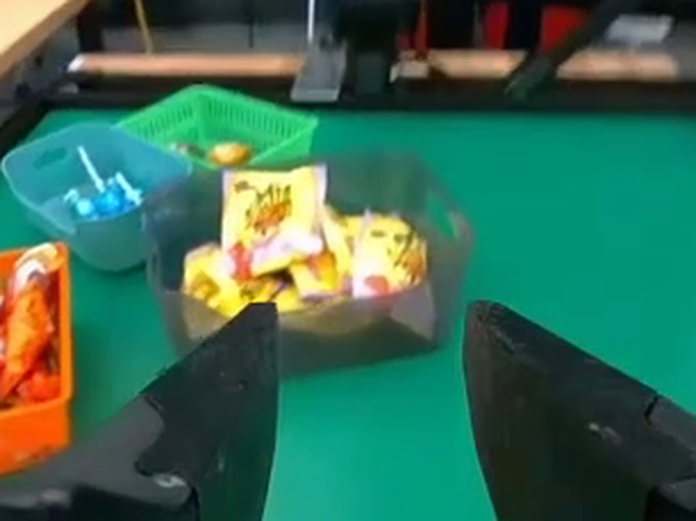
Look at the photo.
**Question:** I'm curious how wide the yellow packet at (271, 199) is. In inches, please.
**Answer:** 2.7

